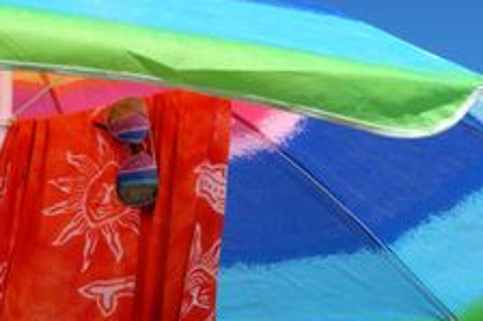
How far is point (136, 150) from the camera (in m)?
2.512
